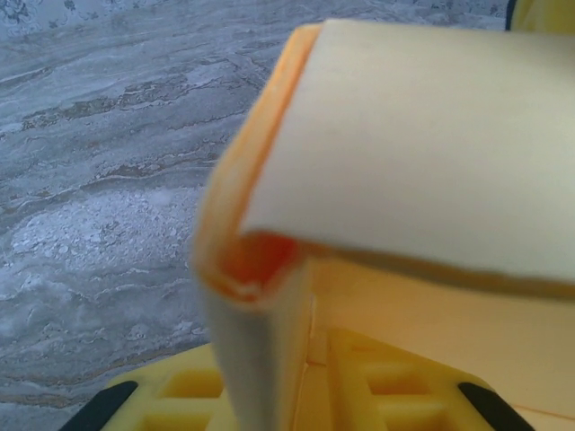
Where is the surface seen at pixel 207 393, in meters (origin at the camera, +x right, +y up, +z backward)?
(-0.017, -0.035, -0.070)

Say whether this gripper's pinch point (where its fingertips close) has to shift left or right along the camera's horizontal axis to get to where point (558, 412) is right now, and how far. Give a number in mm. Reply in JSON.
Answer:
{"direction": "right", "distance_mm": 76}

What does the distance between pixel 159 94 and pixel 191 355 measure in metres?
0.238

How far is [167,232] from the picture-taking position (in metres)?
0.158

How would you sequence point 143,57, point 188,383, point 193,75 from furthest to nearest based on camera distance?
1. point 143,57
2. point 193,75
3. point 188,383

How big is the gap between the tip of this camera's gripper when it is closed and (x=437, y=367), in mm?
37

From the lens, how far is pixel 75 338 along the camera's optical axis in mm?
120

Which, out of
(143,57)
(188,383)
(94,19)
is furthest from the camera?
(94,19)

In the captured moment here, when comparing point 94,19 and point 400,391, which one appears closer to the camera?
point 400,391

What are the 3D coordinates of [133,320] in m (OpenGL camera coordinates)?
(-0.057, -0.037, -0.125)

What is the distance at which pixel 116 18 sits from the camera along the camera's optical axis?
42.0cm

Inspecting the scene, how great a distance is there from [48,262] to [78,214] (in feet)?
0.097

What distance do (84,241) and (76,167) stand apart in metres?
0.063

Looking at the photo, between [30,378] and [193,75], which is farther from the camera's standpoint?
[193,75]

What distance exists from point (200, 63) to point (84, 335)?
0.857 feet

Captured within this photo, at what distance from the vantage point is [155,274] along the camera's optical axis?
14.1cm

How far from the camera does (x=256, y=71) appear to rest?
0.299 meters

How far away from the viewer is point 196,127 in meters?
0.227

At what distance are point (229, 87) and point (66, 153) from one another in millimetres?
126

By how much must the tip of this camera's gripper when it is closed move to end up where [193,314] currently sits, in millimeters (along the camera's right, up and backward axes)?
(-37, -1, -35)

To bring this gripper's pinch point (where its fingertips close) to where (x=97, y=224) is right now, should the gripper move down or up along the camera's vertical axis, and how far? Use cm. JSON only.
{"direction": "up", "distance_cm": 3.1}

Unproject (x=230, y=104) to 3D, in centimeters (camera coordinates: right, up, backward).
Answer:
(-4.4, 8.0, -25.2)

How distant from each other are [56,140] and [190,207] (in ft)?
0.375

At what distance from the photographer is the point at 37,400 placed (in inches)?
4.14

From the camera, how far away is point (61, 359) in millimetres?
115

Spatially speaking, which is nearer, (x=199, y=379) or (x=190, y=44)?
(x=199, y=379)

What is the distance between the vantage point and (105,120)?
23.4 centimetres
